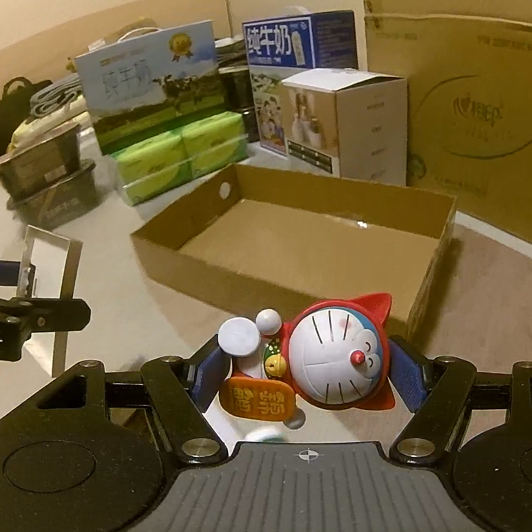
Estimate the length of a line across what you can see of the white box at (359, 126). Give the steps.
Actual size ~ 18.3 cm
Edges: (282, 124), (407, 128)
Size in the image = sqrt((407 - 282)**2 + (128 - 124)**2) = 125 px
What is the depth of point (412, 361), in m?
0.10
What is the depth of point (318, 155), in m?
0.49
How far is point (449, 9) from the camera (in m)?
0.36
